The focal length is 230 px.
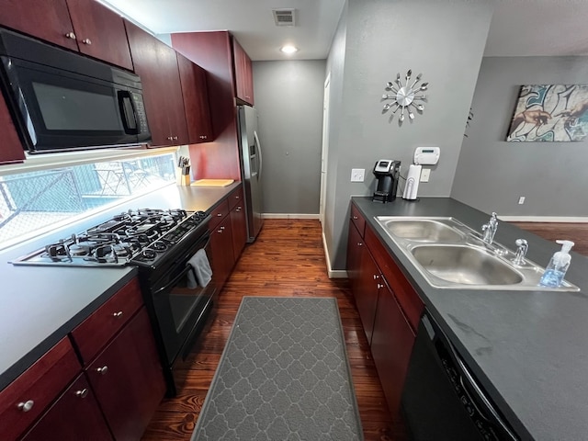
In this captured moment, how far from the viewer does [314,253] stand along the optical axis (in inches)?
124

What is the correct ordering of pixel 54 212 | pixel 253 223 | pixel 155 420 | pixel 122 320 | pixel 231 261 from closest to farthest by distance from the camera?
1. pixel 122 320
2. pixel 155 420
3. pixel 54 212
4. pixel 231 261
5. pixel 253 223

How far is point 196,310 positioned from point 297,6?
8.61ft

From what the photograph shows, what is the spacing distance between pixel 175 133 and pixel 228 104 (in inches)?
36.1

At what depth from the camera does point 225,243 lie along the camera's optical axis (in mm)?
2408

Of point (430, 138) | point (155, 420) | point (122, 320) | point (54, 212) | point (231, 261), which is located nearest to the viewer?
point (122, 320)

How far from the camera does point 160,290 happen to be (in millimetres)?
1221

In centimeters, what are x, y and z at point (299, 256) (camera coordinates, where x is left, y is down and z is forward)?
(-8, 47, 306)

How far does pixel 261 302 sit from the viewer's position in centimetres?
224

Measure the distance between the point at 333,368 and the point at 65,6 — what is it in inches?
99.7

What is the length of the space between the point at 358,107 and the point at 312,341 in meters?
1.96

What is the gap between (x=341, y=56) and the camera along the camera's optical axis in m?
2.06

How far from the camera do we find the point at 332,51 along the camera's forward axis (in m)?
2.77

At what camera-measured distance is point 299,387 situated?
4.89ft

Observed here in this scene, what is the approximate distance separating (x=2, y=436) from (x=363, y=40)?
2667 millimetres

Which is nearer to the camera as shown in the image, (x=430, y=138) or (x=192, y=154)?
(x=430, y=138)

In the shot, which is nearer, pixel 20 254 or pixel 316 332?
pixel 20 254

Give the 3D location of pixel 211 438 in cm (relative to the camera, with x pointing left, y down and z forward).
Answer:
(44, 116, 125)

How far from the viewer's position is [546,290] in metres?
0.90

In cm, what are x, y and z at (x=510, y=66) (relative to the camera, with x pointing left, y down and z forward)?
(-316, -225, 342)

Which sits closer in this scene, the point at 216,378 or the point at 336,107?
the point at 216,378

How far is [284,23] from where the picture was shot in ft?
7.68

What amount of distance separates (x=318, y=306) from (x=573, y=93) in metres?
4.93
